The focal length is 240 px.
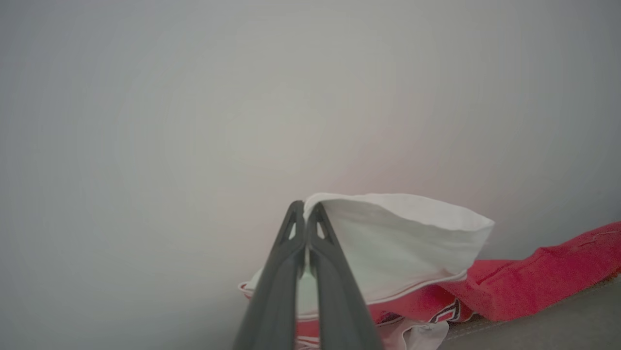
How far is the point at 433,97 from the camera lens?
0.795 ft

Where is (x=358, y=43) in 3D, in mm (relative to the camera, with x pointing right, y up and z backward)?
(41, 121, -201)

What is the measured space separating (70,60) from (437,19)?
334mm

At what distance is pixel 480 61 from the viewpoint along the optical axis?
22.2cm

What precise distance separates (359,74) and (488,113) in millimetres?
167

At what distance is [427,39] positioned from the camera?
205 millimetres

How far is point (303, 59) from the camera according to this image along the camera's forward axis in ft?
0.68

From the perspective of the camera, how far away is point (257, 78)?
224 mm

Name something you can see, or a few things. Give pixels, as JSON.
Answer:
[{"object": "white sleeve", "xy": [403, 234]}]

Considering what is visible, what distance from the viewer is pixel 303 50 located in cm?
20.1

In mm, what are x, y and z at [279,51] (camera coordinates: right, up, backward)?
(-27, 116, -204)

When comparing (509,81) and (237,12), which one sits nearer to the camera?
(237,12)

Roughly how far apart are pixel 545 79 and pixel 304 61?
25.6 cm

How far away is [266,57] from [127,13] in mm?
123

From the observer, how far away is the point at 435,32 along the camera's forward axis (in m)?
0.20

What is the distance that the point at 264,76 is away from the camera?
0.733ft

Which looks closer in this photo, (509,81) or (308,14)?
(308,14)
